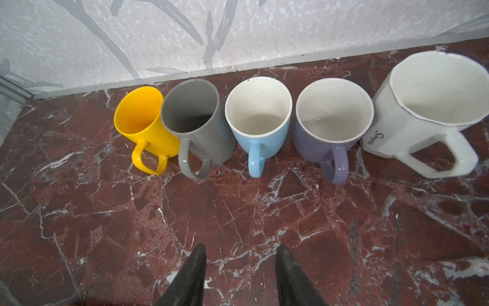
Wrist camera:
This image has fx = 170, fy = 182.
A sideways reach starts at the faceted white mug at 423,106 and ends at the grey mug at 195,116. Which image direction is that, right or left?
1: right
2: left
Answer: 2
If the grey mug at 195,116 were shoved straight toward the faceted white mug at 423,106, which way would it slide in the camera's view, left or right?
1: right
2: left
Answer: 1
